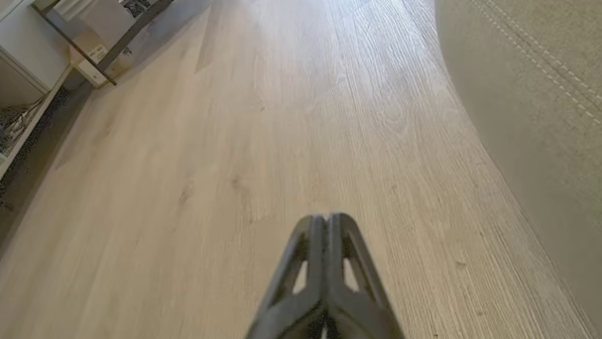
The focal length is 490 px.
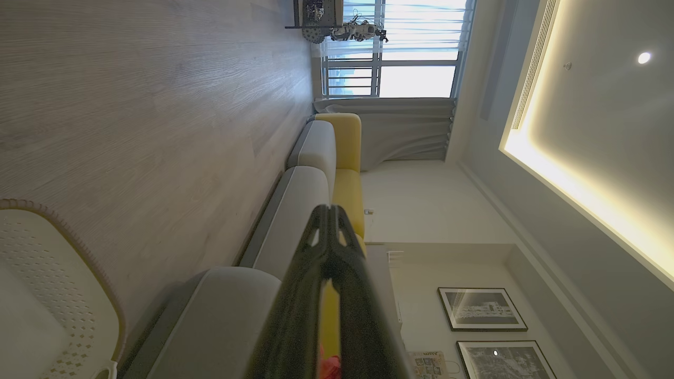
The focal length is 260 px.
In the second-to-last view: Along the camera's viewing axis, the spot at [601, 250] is 214 mm out.
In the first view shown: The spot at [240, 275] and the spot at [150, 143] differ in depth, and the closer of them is the spot at [240, 275].
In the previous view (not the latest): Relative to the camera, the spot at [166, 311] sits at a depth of 944 mm.
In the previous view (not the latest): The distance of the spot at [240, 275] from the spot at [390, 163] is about 330 mm.
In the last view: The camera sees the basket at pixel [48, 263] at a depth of 330 mm.
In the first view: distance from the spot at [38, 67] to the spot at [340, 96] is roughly 1675 mm
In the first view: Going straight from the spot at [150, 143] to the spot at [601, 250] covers 1490 mm.
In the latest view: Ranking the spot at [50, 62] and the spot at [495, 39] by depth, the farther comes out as the spot at [495, 39].
